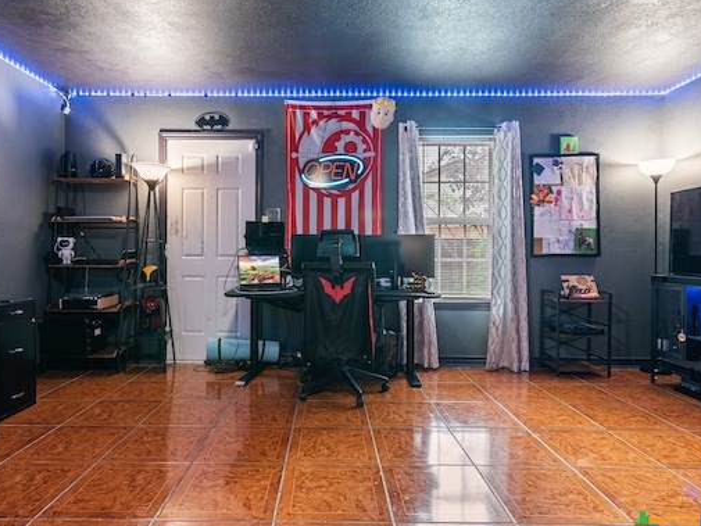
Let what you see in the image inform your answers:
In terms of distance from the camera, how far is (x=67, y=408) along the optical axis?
122 inches

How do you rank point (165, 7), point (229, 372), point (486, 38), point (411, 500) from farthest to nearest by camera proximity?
point (229, 372)
point (486, 38)
point (165, 7)
point (411, 500)

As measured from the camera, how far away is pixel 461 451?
2.57m

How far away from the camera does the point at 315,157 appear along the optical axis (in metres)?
4.53

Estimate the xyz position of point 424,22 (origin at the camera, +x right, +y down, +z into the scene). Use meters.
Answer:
(0.50, -1.65, 3.19)

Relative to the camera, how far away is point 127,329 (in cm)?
445

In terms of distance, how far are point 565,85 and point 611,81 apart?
0.37m

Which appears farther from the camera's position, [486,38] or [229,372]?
[229,372]

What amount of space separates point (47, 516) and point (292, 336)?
2.87 metres

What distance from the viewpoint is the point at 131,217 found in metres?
4.39

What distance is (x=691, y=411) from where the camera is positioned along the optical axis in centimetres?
345

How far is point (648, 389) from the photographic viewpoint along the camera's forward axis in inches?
158

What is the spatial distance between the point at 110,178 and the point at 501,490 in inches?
158

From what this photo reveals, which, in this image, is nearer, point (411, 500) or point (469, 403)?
point (411, 500)

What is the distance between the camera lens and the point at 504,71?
4130 mm

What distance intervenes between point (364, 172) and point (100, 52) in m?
2.49

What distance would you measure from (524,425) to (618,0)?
2.72 meters

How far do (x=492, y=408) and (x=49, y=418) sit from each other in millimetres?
3007

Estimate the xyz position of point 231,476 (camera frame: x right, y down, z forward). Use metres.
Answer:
(-0.58, 1.03, 2.19)

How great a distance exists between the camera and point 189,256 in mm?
4522

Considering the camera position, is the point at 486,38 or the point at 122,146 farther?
the point at 122,146

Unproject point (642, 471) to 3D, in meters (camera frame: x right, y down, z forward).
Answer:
(1.44, 1.03, 2.42)

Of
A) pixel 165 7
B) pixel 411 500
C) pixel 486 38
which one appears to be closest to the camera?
pixel 411 500
